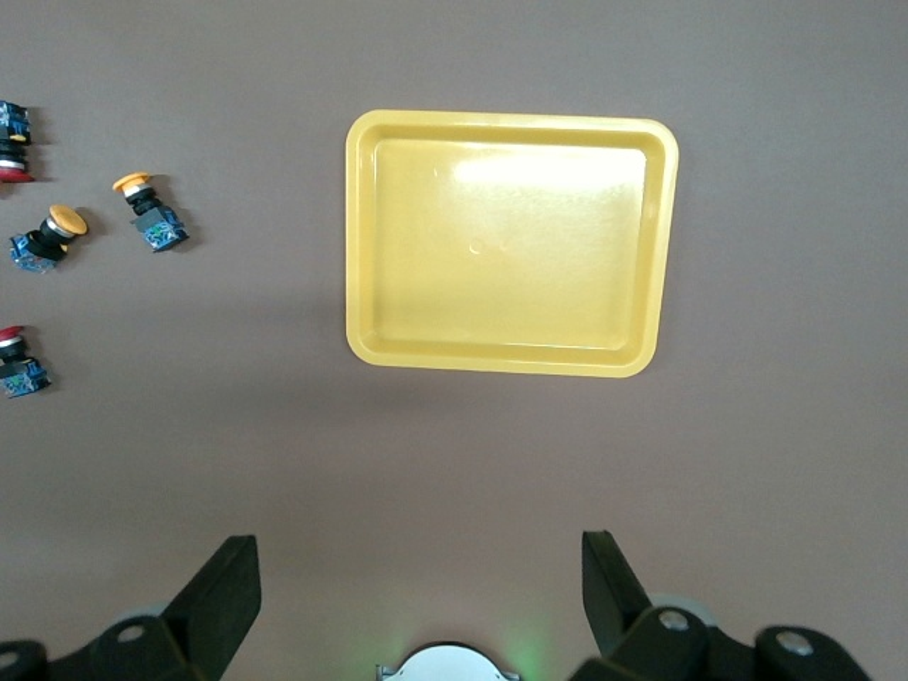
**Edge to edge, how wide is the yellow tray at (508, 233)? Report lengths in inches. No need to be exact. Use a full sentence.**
The real width of the yellow tray at (508, 233) is roughly 13in.

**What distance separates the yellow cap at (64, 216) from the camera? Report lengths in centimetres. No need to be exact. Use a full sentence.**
The yellow cap at (64, 216) lies at roughly 58cm from the camera.

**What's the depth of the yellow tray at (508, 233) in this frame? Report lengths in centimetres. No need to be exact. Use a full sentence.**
The yellow tray at (508, 233) appears at a camera distance of 59cm.

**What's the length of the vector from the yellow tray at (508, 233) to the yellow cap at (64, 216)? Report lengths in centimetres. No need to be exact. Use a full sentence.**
The real-world distance between the yellow tray at (508, 233) and the yellow cap at (64, 216) is approximately 48cm.

